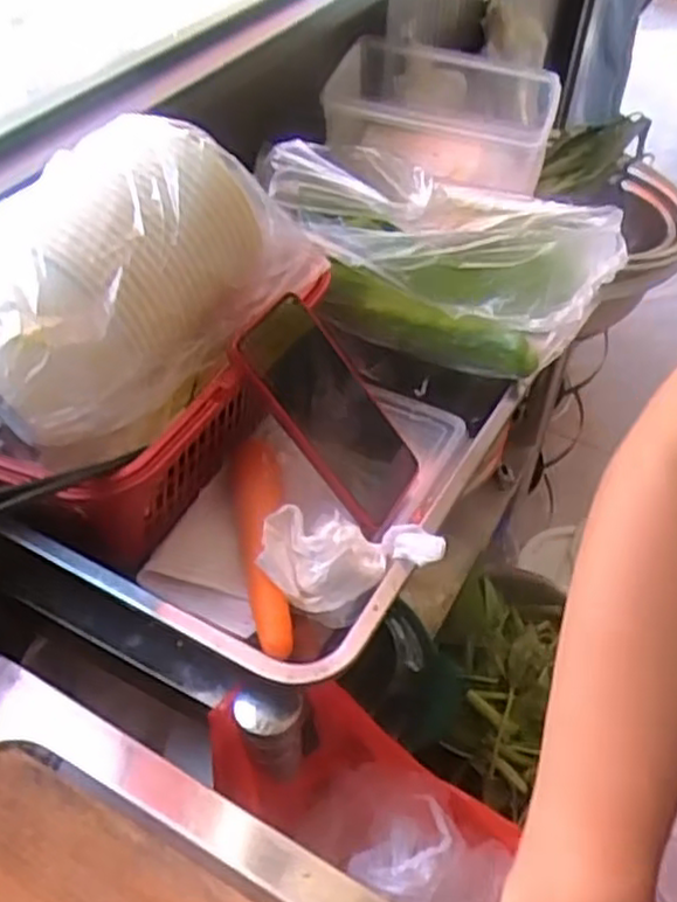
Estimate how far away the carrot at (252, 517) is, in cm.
52.5
